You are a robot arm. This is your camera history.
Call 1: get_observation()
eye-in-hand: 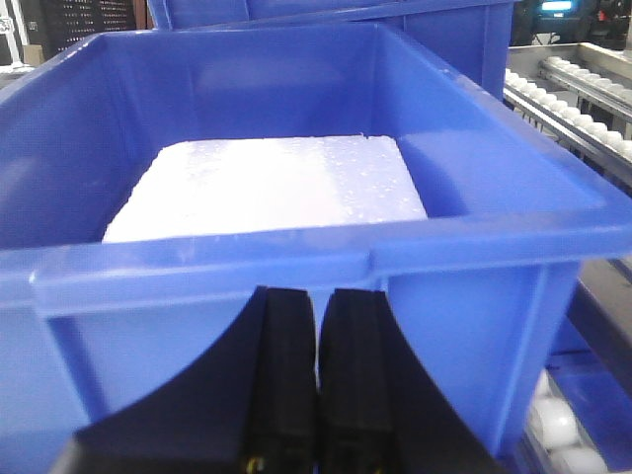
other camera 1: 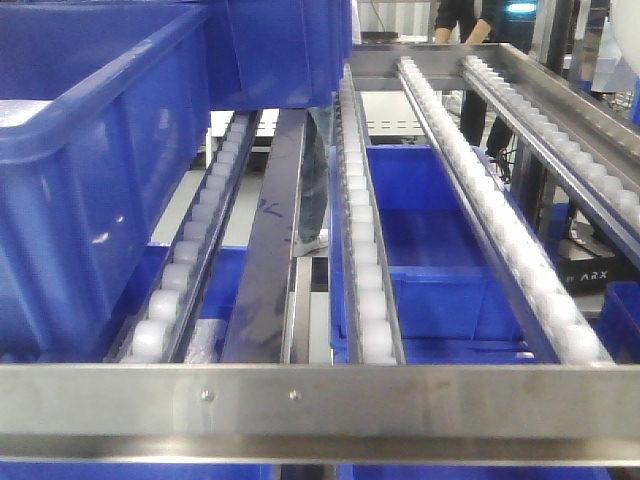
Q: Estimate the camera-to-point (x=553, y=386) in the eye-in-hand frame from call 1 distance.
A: 13.8 inches.
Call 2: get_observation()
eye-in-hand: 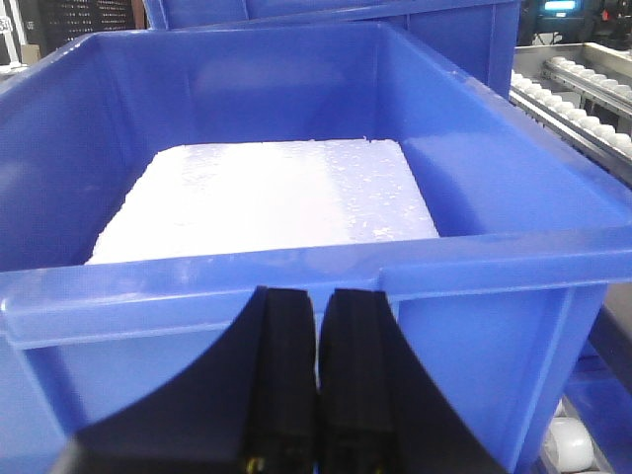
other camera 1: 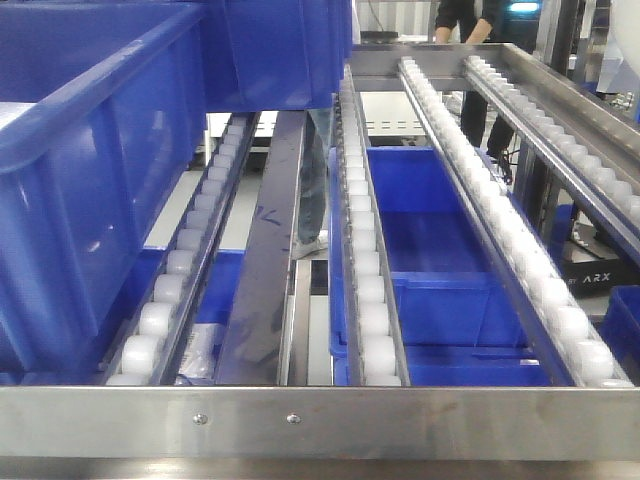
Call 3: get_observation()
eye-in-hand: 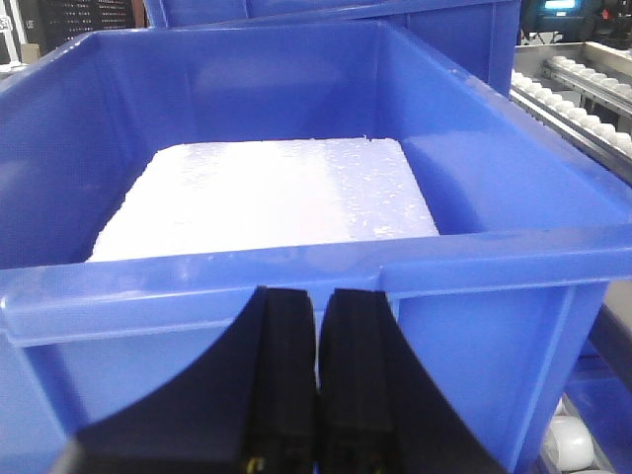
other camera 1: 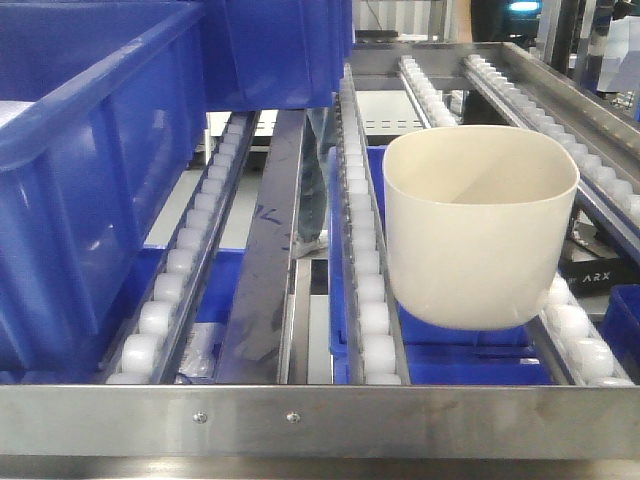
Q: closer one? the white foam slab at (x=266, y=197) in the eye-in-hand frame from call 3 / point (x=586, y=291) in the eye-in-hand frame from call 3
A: Point (x=586, y=291) in the eye-in-hand frame from call 3.
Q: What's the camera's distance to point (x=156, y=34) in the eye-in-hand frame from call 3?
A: 22.3 inches.
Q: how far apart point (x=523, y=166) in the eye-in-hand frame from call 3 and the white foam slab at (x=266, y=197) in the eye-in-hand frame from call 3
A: 8.0 inches.
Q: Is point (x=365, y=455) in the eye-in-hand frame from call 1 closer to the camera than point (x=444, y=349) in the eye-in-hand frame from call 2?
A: Yes.
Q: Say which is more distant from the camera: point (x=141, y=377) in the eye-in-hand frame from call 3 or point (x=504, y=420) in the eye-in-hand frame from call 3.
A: Point (x=504, y=420) in the eye-in-hand frame from call 3.
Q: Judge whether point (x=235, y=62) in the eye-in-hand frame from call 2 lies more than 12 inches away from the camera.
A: Yes.
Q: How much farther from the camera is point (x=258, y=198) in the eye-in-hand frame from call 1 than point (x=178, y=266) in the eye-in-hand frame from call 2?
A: 9.1 inches.
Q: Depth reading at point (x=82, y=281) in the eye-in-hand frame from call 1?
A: 7.4 inches.
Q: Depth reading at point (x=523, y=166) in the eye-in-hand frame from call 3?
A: 10.6 inches.
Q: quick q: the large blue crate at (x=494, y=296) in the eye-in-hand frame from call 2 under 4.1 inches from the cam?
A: No.
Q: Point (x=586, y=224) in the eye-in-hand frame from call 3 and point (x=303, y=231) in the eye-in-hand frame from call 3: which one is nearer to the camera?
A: Point (x=586, y=224) in the eye-in-hand frame from call 3.
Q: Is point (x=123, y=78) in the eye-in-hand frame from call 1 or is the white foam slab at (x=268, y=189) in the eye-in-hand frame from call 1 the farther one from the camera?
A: Point (x=123, y=78) in the eye-in-hand frame from call 1.
